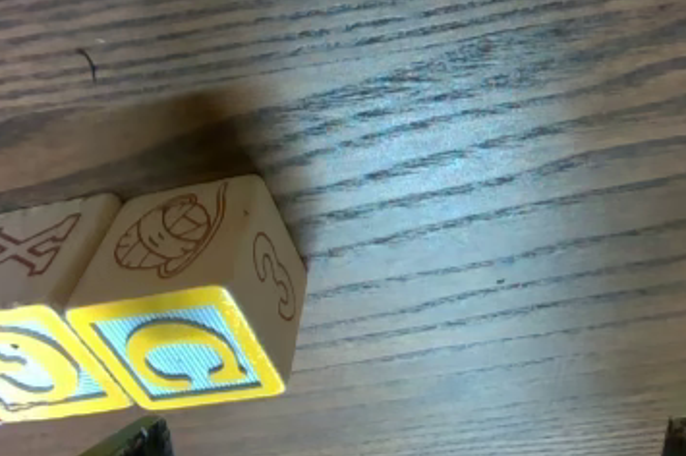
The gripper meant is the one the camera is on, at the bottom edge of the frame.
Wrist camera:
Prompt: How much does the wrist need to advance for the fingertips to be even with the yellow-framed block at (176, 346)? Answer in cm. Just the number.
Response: 1.7

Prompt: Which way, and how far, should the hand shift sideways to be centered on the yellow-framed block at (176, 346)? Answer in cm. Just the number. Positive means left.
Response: 4.1

